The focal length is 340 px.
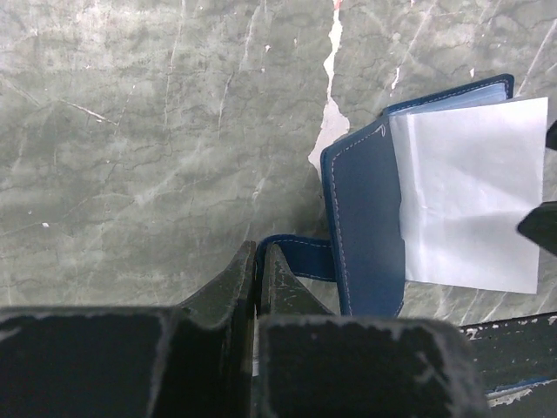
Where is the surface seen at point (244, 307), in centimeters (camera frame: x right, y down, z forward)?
(-0.8, 2.3, 8.1)

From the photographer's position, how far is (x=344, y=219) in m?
0.128

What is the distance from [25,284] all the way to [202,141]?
99 mm

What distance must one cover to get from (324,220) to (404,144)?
0.055 meters

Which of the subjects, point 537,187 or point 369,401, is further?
point 537,187

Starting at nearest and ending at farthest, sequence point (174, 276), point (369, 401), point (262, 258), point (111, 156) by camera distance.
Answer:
point (369, 401), point (262, 258), point (111, 156), point (174, 276)

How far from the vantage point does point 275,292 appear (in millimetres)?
90

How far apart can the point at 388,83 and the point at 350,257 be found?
94 millimetres

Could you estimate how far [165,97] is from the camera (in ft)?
0.469

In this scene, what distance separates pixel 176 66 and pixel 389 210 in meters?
0.114

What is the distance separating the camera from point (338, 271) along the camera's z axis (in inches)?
5.19

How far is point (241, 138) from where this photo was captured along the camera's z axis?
15.7 cm

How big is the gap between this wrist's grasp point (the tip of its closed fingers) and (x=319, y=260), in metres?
0.030

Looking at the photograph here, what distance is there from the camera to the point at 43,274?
0.148 meters

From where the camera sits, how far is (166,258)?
0.162 metres

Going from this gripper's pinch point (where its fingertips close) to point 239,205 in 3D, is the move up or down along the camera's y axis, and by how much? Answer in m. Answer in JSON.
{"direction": "up", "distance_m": 0.022}

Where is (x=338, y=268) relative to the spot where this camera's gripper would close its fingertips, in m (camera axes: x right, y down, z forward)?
(0.022, 0.003, -0.018)

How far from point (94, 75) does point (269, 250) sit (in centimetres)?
9.7

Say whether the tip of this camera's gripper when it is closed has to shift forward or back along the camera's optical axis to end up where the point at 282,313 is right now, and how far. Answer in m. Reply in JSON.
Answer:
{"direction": "back", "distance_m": 0.073}

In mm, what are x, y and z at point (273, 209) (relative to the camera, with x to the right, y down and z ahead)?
(-2, -1, 171)

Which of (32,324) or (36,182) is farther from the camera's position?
(36,182)

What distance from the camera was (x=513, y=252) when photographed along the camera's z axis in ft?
0.524

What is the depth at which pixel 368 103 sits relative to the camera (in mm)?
171

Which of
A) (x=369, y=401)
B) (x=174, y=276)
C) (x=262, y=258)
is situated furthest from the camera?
(x=174, y=276)

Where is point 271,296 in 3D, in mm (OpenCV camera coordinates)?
(-2, 22, 87)

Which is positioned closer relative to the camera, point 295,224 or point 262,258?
point 262,258

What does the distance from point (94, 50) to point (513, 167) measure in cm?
18.0
